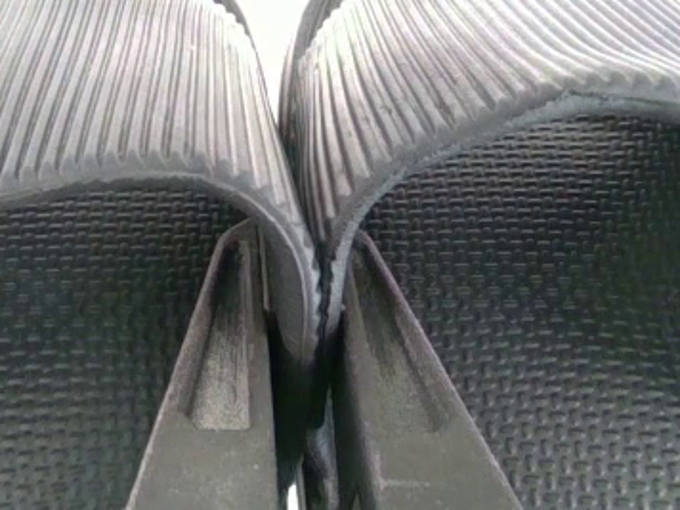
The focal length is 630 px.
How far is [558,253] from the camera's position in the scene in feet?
0.45

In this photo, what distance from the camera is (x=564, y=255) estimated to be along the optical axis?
137mm

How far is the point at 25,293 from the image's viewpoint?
11.6 centimetres

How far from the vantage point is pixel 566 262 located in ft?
0.45

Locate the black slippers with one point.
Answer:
(41, 140)
